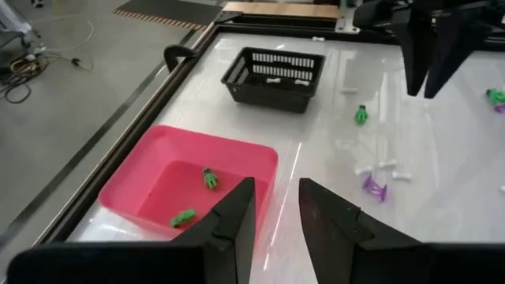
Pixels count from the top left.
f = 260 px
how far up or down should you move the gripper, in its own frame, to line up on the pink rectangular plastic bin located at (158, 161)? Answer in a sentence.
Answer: It's 9.3 cm down in the gripper's frame.
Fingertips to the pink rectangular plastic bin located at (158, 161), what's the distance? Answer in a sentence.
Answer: The gap is 29.8 cm.
